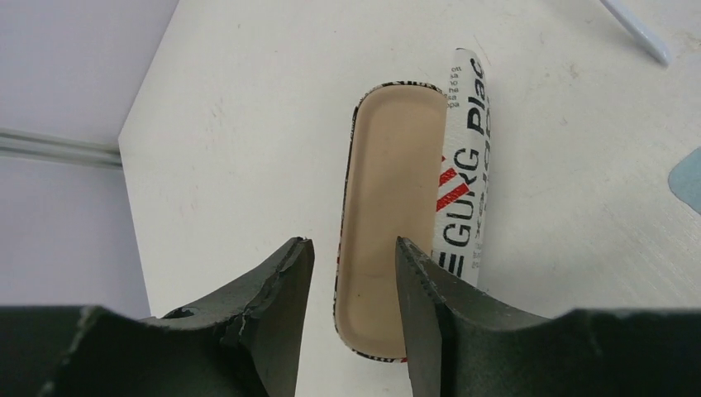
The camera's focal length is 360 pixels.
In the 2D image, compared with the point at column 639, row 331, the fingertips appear higher.
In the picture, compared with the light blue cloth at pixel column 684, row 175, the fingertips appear lower.
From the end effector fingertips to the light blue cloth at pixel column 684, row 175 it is 13.5 centimetres.
